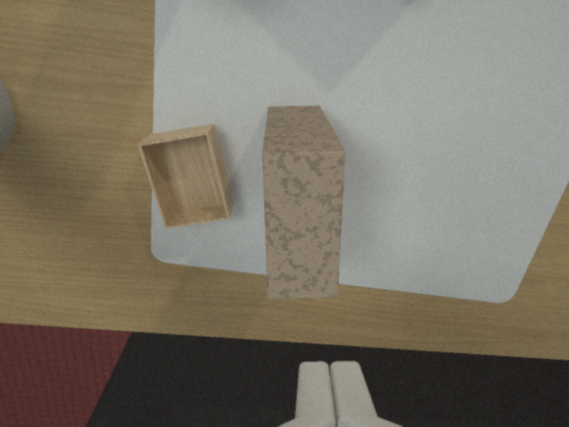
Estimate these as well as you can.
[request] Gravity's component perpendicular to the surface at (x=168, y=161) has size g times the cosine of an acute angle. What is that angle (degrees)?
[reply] ~0°.
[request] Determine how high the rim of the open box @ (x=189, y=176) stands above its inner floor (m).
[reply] ~0.026 m.
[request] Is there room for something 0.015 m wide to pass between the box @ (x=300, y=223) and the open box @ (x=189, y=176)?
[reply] Yes.
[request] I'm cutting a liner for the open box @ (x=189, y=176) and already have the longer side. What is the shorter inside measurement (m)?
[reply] ~0.048 m.
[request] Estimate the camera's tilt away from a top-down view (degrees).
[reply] ~25°.
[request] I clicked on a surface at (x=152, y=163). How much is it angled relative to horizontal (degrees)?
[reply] ~90°.
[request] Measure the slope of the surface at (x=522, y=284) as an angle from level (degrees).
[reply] ~5°.
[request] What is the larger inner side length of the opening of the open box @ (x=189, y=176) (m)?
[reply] ~0.065 m.
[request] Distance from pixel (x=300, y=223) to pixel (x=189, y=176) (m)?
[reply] ~0.151 m.
